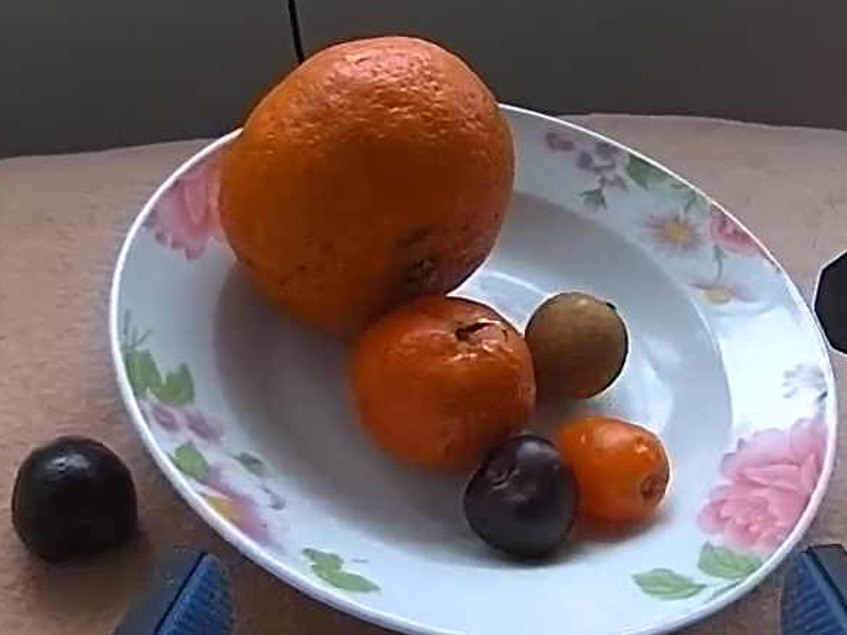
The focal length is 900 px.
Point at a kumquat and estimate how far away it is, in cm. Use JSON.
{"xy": [616, 470], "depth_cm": 19.6}
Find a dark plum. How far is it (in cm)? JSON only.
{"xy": [520, 497], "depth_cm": 18.5}
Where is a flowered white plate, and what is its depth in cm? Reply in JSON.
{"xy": [758, 371], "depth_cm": 23.2}
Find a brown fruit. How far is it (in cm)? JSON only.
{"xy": [572, 346], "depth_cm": 22.3}
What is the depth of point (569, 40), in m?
0.485
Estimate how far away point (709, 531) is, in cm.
19.1
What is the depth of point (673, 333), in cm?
25.1
